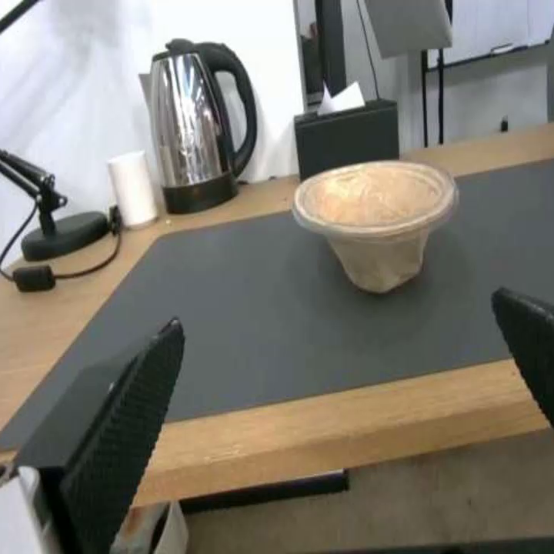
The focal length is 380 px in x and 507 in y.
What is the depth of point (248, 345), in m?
0.32
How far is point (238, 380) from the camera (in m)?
0.29
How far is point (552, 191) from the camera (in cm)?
48.8
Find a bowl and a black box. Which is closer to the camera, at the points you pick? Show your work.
Bowl: at (378, 210), depth ≈ 43.8 cm
Black box: at (339, 139), depth ≈ 71.9 cm
Comparison: 43.8 < 71.9
Answer: bowl
